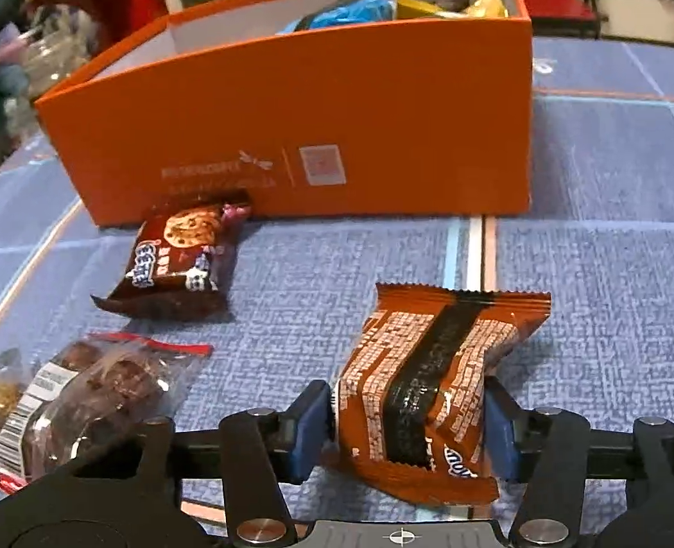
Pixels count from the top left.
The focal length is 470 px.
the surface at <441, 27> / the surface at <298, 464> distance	6.5 inches.
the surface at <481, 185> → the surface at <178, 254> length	5.9 inches.
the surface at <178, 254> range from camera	8.7 inches.
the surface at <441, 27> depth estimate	6.7 inches.
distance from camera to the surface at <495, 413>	4.2 inches.
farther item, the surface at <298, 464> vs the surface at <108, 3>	The surface at <108, 3>.
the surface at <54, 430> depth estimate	6.3 inches.
